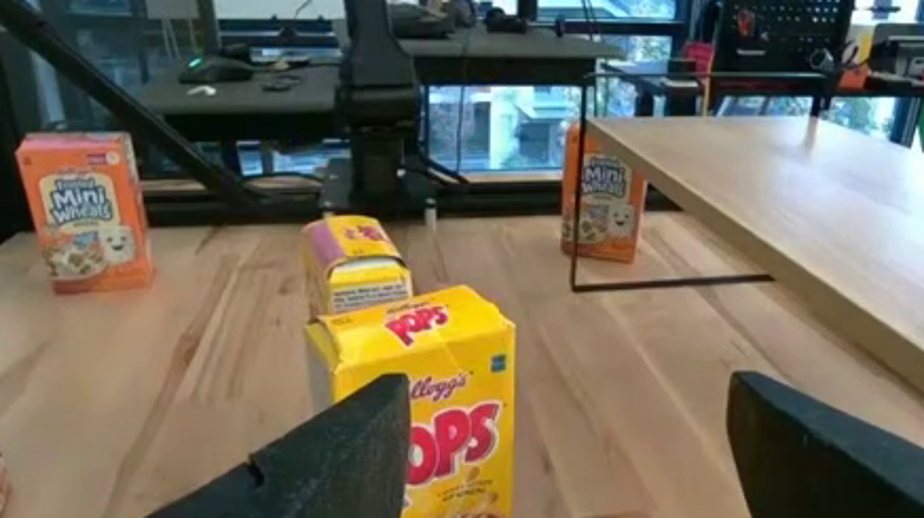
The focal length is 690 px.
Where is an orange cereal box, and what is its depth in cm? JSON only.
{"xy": [79, 165], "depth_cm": 52.1}
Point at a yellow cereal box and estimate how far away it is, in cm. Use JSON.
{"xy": [436, 337], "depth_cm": 25.3}
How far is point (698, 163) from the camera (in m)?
0.41
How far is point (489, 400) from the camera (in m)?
0.27
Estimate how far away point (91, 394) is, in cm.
42.9
